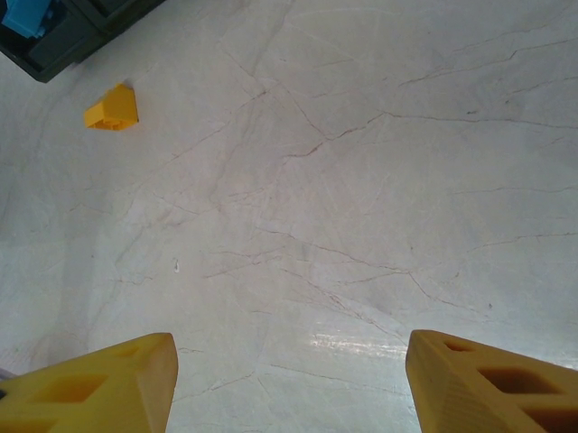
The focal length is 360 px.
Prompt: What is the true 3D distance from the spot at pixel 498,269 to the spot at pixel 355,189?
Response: 0.081 meters

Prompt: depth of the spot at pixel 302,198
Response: 0.223 meters

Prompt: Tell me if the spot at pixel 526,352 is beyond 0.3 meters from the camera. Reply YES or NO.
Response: NO

